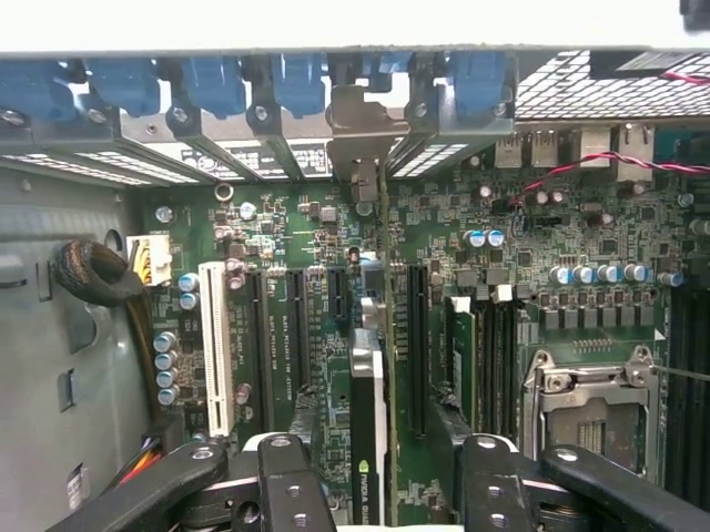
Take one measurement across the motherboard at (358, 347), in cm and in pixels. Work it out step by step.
Real span ≈ 26.9 cm
Endpoints: (159, 374), (668, 307)
Span in the image = sqrt((668 - 159)^2 + (374 - 307)^2) = 513 px
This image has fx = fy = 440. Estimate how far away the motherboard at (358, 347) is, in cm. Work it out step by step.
Depth = focal length * real span / span in the image = 440 * 26.9 / 513 = 23.1 cm
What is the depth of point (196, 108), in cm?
10.8
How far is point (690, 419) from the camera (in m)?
0.24
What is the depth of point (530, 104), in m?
0.16
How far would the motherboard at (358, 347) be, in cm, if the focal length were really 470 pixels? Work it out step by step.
Depth = focal length * real span / span in the image = 470 * 26.9 / 513 = 24.6 cm
